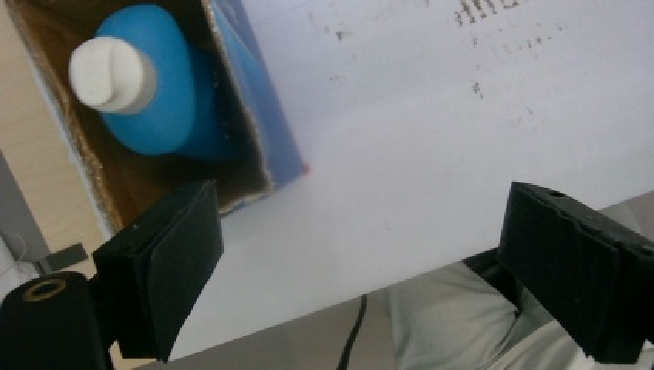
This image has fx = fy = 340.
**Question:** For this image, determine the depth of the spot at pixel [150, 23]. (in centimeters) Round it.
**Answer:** 17 centimeters.

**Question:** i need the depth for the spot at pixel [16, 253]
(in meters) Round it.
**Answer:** 1.04 meters.

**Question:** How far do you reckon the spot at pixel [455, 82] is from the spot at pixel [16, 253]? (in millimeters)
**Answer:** 1341 millimeters.

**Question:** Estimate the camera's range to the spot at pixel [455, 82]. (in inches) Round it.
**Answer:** 13 inches.

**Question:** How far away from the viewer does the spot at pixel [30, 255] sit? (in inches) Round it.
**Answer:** 41 inches.

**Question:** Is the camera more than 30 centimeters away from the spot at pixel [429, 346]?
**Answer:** Yes.

